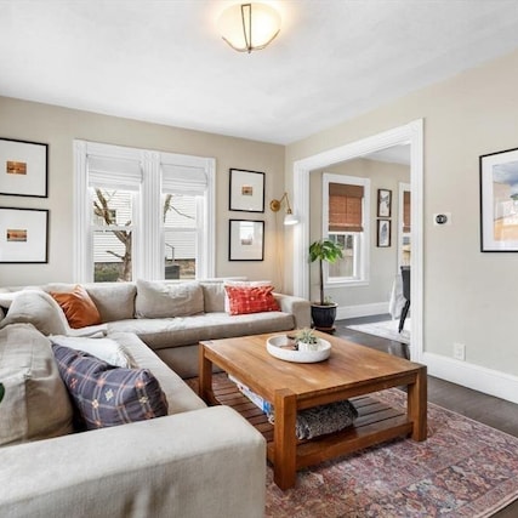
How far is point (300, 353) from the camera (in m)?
2.105
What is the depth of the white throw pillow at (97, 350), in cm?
144.7
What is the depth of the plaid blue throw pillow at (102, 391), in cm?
113.5
